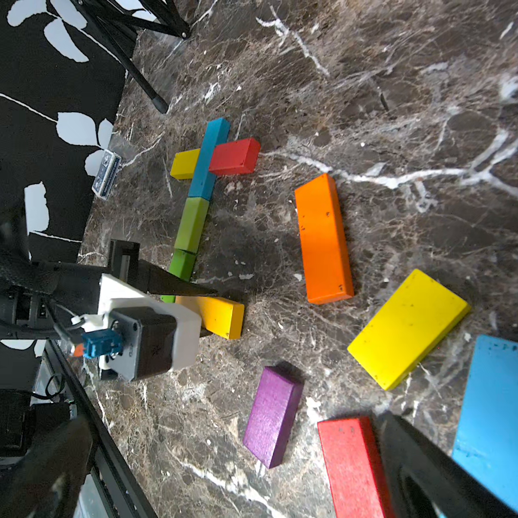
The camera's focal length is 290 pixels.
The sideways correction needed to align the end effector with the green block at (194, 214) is 1.7 in left.
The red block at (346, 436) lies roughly 4.4 in from the fingertips.
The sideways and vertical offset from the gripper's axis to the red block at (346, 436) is 2.7 in right and 2.8 in down.
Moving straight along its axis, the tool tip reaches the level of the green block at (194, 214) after 10.4 in.
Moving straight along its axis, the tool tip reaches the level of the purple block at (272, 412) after 3.2 in.
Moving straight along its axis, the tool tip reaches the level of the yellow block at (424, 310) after 2.7 in.
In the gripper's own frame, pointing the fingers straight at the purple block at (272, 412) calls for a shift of 1.2 in right and 3.7 in down.
